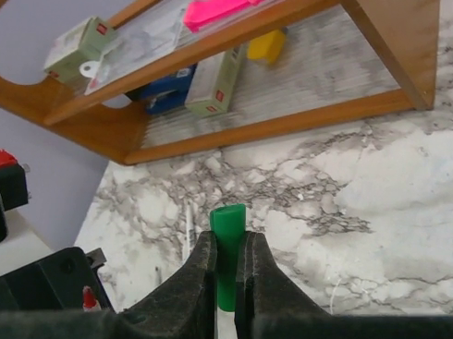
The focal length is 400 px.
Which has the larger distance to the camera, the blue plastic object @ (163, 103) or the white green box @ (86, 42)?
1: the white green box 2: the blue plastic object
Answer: 2: the blue plastic object
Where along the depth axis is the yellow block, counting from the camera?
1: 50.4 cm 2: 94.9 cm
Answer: 1: 50.4 cm
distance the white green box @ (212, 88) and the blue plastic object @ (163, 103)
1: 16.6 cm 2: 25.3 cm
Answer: 1: 16.6 cm
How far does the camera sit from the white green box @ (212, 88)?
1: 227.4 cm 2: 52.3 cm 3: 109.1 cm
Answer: 2: 52.3 cm
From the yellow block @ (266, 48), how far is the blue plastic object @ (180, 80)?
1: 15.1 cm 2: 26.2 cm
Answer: 1: 15.1 cm
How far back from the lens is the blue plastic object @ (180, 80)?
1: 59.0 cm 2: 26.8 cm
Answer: 1: 59.0 cm
